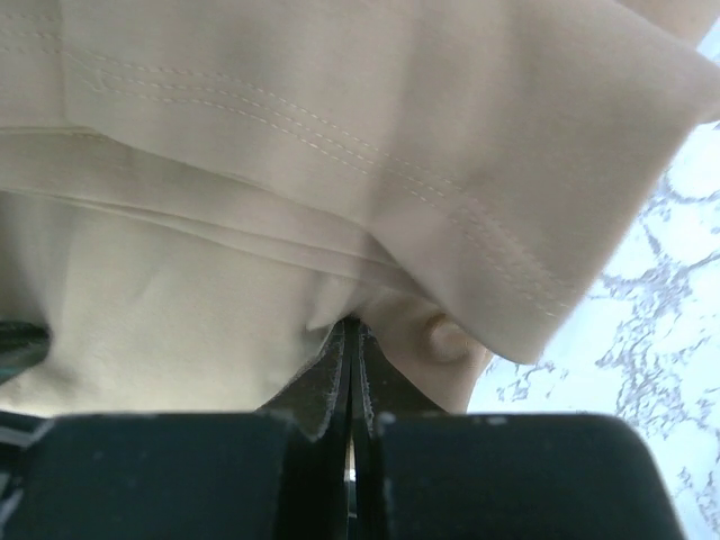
(1) Find the depth of the tan cloth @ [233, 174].
a: 71.5cm
b: 20.7cm
c: 38.5cm
d: 11.1cm
Solution: d
(2) Please report the left/right offset of the tan cloth from the gripper.
a: right 3.0cm
b: left 3.0cm
Solution: b
